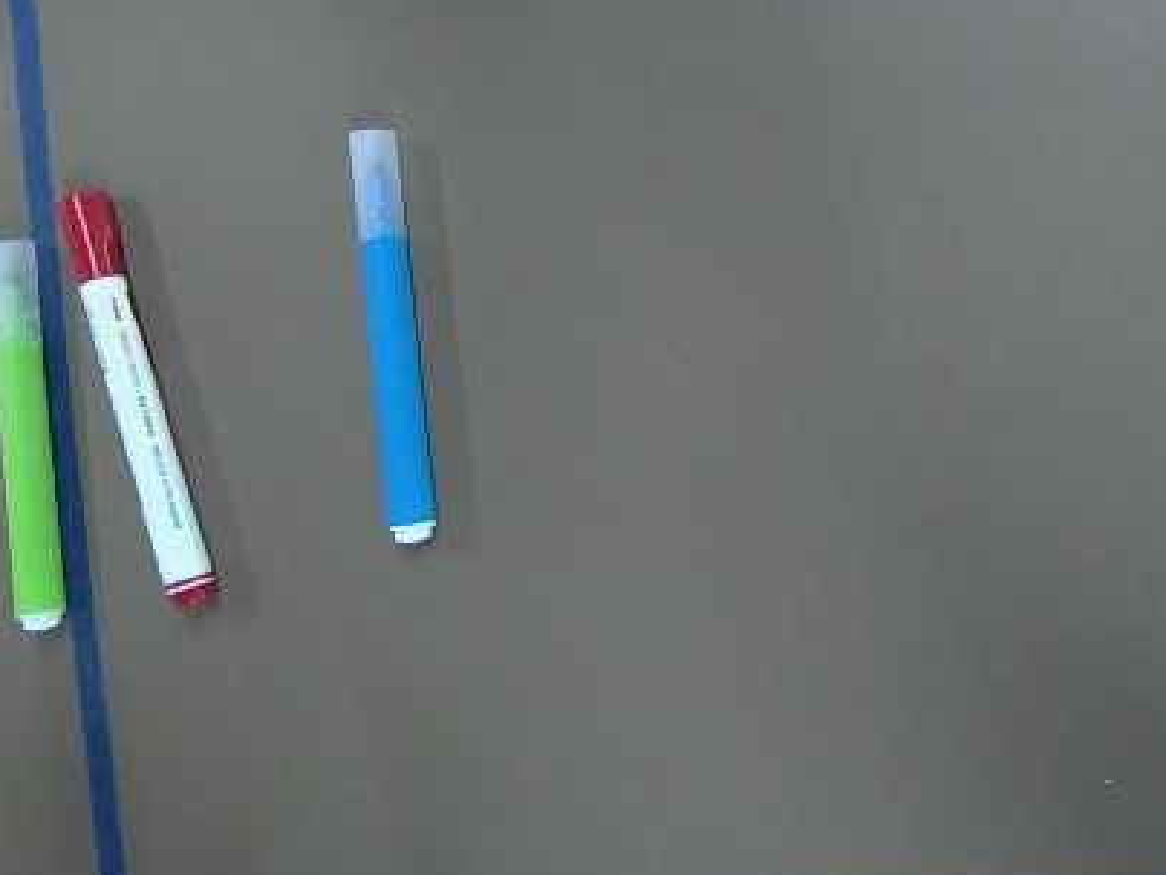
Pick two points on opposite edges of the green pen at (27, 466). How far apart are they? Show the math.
Physical size: about 13.4 cm
Edges: (9, 240), (41, 628)
Apparent size = sqrt((41 - 9)^2 + (628 - 240)^2) = 389 px
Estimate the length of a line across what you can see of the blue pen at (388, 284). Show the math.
Physical size: about 13.2 cm
Edges: (374, 132), (414, 540)
Apparent size = sqrt((414 - 374)^2 + (540 - 132)^2) = 410 px
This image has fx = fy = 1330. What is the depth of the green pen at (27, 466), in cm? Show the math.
Depth = focal length * physical size / apparent size = 1330 * 13.4 / 389 = 45.8 cm
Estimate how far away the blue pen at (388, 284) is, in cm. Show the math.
Depth = focal length * physical size / apparent size = 1330 * 13.2 / 410 = 42.8 cm
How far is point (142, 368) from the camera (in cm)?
44.9
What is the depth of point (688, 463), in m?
0.42
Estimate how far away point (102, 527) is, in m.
0.46
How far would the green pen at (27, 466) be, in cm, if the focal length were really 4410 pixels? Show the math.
Depth = focal length * physical size / apparent size = 4410 * 13.4 / 389 = 151.9 cm
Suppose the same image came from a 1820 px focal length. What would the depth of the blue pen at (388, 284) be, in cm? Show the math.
Depth = focal length * physical size / apparent size = 1820 * 13.2 / 410 = 58.6 cm
